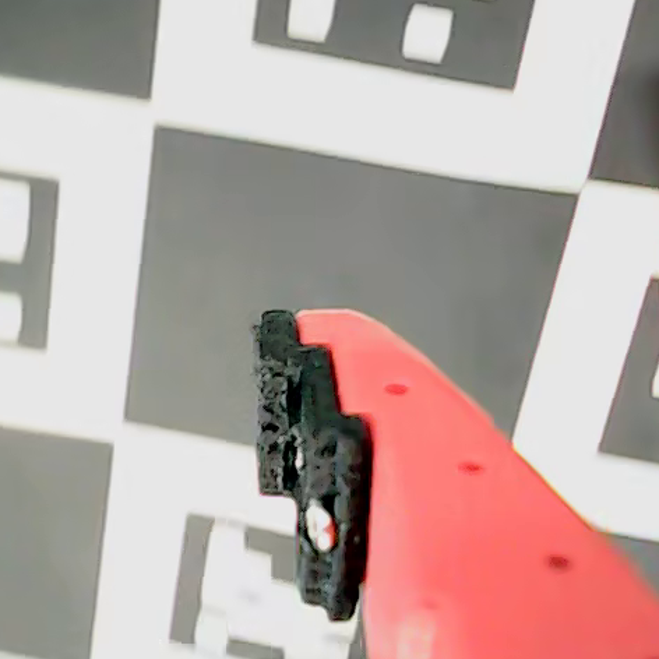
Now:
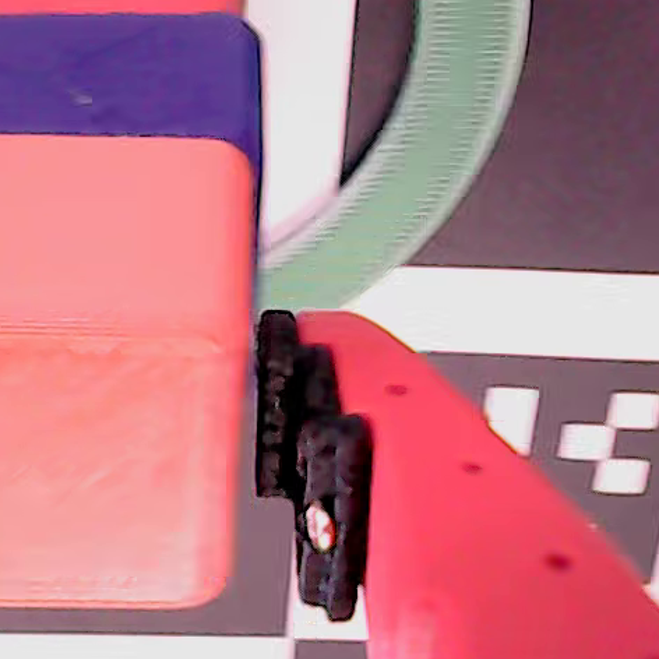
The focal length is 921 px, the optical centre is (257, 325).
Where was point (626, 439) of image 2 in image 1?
out of view
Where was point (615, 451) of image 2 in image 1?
out of view
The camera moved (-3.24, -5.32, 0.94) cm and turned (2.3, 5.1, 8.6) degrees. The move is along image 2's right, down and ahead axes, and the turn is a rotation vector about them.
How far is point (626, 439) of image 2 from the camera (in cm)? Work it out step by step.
Match in image 1: out of view, so can't triangulate
Depth by eye ~ 9.2 cm
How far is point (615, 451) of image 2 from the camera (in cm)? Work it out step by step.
Match in image 1: out of view, so can't triangulate
Depth by eye ~ 9.3 cm
